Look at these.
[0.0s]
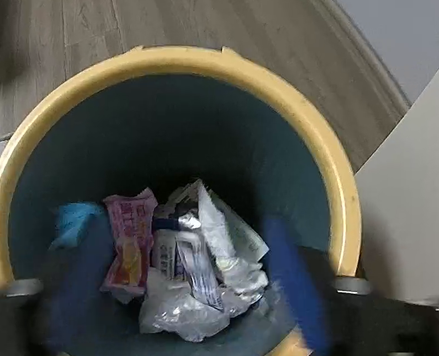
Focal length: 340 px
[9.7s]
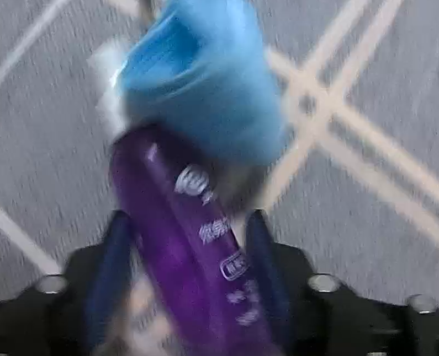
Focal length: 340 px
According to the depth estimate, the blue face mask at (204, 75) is 3 inches from the camera.
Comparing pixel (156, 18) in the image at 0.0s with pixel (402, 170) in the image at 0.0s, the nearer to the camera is pixel (402, 170) in the image at 0.0s.
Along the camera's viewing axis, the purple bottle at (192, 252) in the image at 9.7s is 4 inches out.
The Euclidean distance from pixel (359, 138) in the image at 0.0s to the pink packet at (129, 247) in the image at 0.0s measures 15 inches.
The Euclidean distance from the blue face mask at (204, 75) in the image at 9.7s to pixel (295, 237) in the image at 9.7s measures 3 inches.
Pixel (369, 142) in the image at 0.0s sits 20 inches from the camera.
